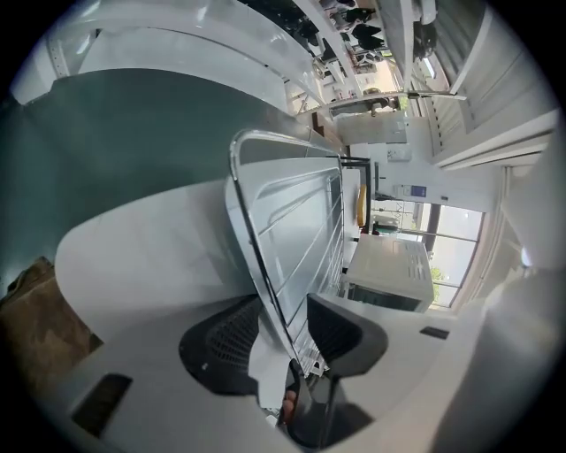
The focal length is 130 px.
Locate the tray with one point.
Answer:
[266,199]

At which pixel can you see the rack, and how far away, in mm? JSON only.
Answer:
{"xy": [333, 257], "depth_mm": 281}

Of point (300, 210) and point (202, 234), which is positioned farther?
point (300, 210)

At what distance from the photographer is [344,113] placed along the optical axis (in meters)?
2.758

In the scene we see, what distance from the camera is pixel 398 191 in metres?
2.984

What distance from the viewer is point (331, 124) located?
8.237ft

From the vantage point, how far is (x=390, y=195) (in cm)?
315.6

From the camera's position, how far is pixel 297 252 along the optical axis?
159mm

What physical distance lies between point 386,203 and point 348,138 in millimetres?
2156

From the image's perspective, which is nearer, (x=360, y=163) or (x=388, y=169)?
(x=360, y=163)

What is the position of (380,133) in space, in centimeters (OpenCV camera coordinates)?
(257.2, -248.8, 254.0)

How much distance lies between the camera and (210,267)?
0.081 m

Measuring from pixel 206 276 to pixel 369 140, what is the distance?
170.39 inches

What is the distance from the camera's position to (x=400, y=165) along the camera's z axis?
2734 millimetres

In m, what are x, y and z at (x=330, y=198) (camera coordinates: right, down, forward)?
(0.088, -0.055, 0.229)

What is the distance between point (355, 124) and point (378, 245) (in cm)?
408.1

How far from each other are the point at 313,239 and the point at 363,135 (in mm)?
4224

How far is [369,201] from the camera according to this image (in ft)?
4.103

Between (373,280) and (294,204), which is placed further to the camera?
(373,280)
